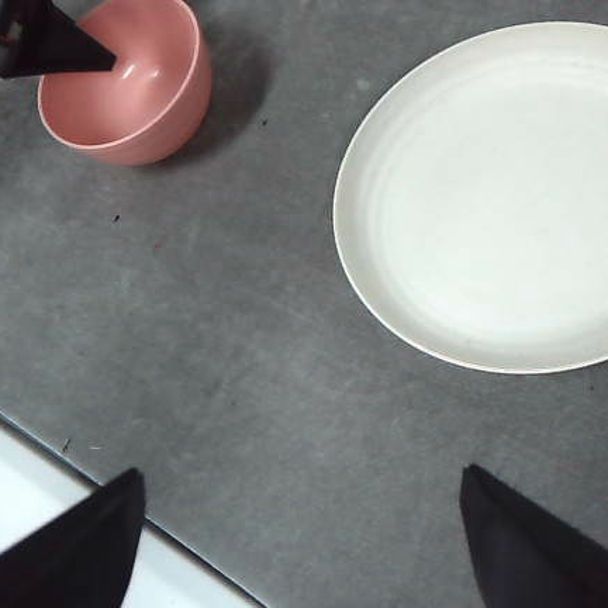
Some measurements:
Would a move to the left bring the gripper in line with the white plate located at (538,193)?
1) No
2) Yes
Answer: 1
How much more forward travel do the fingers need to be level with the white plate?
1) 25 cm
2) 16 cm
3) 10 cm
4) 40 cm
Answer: 1
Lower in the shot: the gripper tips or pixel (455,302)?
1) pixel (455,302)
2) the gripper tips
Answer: 2
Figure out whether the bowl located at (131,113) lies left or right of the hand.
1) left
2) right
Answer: 1
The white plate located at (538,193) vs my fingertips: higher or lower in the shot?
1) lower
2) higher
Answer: 2
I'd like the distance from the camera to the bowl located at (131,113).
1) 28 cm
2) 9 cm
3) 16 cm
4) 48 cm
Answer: 4
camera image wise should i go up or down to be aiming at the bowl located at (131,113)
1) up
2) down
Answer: 1
